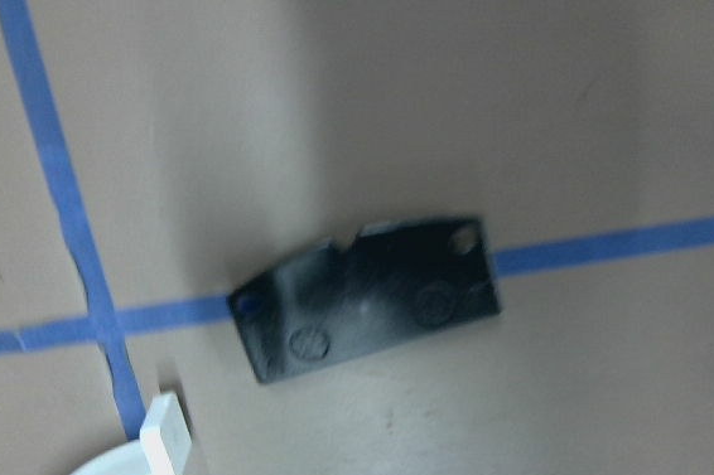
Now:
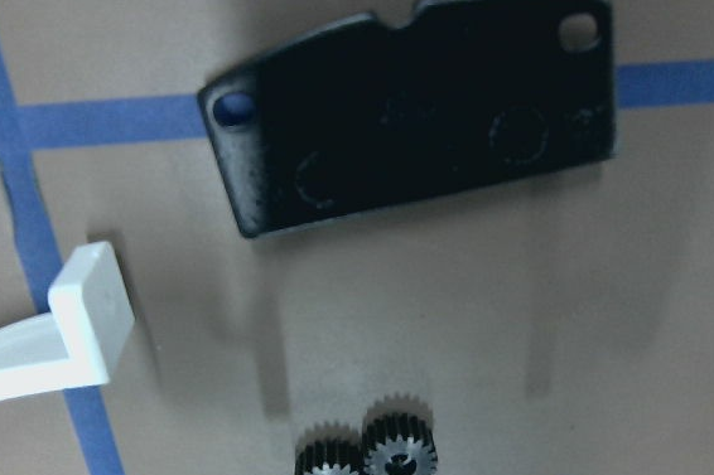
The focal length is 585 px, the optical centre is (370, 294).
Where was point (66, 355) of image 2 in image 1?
[149, 472]
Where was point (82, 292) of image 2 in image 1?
[159, 427]
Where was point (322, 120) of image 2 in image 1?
[305, 309]
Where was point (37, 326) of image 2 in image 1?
[128, 451]
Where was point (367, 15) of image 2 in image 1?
[328, 245]
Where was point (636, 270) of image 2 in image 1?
[538, 381]
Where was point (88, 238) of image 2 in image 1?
[161, 390]
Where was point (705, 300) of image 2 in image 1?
[595, 398]
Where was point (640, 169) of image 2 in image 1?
[526, 314]
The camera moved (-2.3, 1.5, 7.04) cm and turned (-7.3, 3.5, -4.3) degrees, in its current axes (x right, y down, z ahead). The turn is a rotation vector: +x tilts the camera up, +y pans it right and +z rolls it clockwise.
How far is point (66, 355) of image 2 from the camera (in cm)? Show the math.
Same point in image 1: (149, 472)
Lens distortion: small
With the camera's turn undone = (149, 472) rotated by (7.3, -3.5, 4.3) degrees = (104, 379)
Shift in x = 104 - 66 = 38 px
Pixels from centre = 104 - 370 = -266 px
Depth = (focal length * move right - pixels from centre * move ahead) / shift = (585 * (-2.3) - (-266) * 7.04) / 38 = (-1345.5 - (-1872.64)) / 38 = 527.14 / 38 = 13.9 cm
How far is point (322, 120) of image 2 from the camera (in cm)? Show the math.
Same point in image 1: (305, 309)
Lens distortion: small
With the camera's turn undone = (305, 309) rotated by (7.3, -3.5, 4.3) degrees = (270, 228)
Shift in y = 228 - 120 = 108 px
Pixels from centre = 228 - 294 = -66 px
Depth = (focal length * move down - pixels from centre * move ahead) / shift = (585 * 1.5 - (-66) * 7.04) / 108 = (877.5 - (-464.64)) / 108 = 1342.14 / 108 = 12.4 cm
